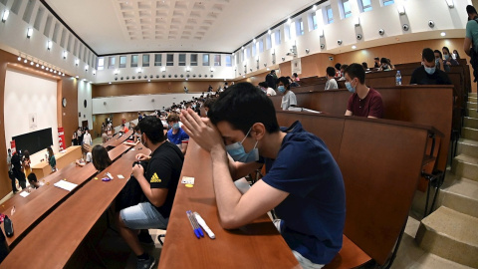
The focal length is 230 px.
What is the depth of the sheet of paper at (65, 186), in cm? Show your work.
Edge pixels: (53, 184), (77, 185)
True size across the line of sight ~ 29.3 cm
Apparent size = sqrt((77 - 53)**2 + (185 - 184)**2) = 24 px
Depth = focal length * true size / apparent size = 230 * 29.3 / 24 = 280.8 cm
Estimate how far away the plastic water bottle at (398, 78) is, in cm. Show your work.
Edge pixels: (398, 70), (398, 85)
True size across the line of sight ~ 28.1 cm
Apparent size = 85 - 70 = 15 px
Depth = focal length * true size / apparent size = 230 * 28.1 / 15 = 430.9 cm
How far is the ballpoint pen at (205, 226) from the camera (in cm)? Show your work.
Edge pixels: (194, 212), (214, 239)
True size across the line of sight ~ 14.2 cm
Apparent size = sqrt((214 - 194)**2 + (239 - 212)**2) = 34 px
Depth = focal length * true size / apparent size = 230 * 14.2 / 34 = 96.1 cm
